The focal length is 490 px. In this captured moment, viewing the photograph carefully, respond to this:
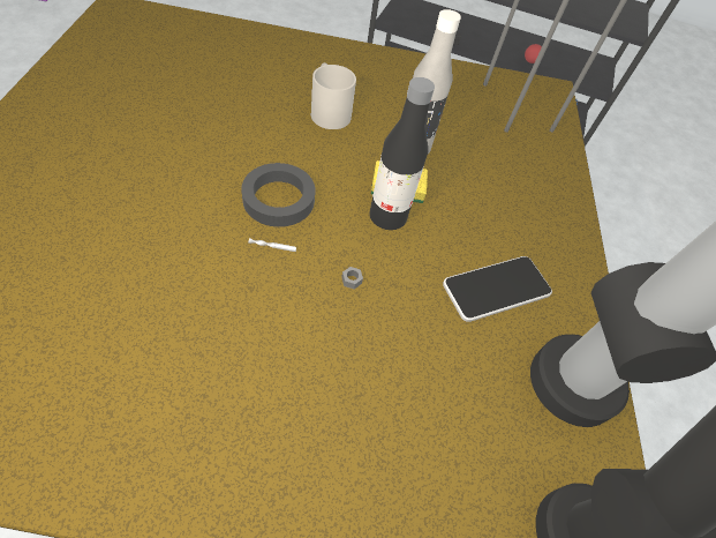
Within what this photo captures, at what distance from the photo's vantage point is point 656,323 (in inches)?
17.87

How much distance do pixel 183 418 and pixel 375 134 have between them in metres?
0.567

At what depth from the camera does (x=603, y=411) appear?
0.575m

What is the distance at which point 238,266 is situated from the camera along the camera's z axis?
0.671 metres

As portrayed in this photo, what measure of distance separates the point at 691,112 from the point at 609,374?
2264 millimetres

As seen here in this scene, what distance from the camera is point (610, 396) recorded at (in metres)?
0.588

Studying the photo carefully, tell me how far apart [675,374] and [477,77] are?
28.42 inches

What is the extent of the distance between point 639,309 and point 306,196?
45.8cm

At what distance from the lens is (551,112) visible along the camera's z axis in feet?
3.171

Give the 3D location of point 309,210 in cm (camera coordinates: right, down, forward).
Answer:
(-7.4, -8.8, 73.3)

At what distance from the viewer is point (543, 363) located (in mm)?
603

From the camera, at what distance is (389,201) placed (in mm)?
692

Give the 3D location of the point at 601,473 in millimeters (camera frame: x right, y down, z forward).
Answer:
(213, 180, 430)

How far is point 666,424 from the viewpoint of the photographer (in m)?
1.342

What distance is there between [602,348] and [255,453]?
392 mm

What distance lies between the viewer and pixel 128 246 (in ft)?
2.190

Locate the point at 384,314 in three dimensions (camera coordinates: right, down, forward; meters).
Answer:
(0.035, 0.061, 0.655)

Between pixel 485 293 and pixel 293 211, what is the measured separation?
0.299 m
